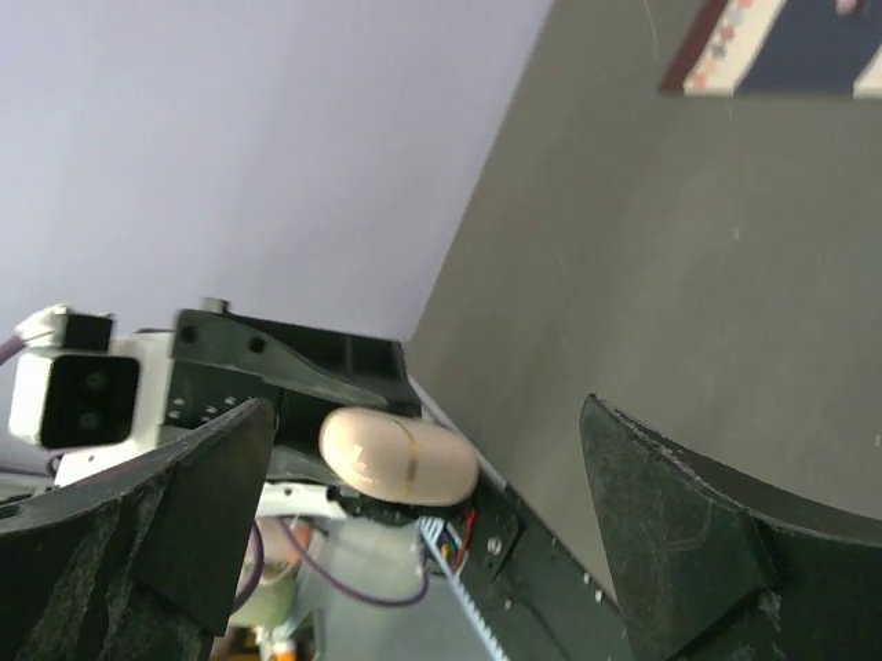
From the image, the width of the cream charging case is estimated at 0.03 m.
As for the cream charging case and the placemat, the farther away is the placemat.
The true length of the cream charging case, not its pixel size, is 0.05 m.
